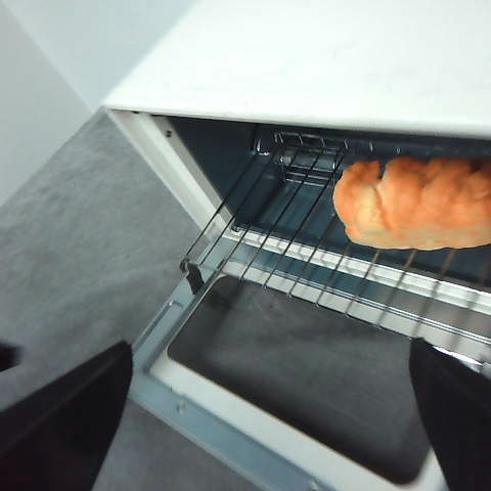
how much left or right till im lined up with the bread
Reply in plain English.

3.5 inches to the right, more or less.

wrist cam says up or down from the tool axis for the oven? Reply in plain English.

I'd say up.

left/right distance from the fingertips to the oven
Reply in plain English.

It's 2.0 inches to the right.

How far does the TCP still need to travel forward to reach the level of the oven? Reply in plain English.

Close to 5.4 inches.

